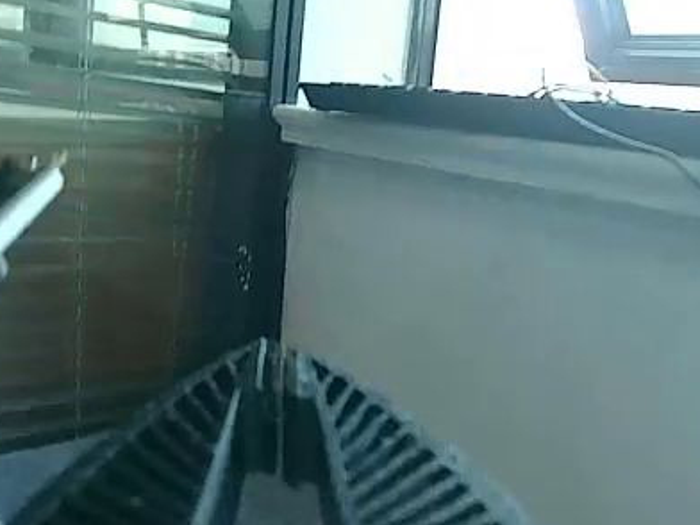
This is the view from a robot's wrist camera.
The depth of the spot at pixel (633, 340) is 52 cm.
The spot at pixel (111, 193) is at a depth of 66 cm.
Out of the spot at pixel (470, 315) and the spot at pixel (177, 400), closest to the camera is the spot at pixel (177, 400).
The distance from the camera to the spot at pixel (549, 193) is 54 cm.
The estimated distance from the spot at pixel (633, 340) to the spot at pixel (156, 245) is 40 cm.
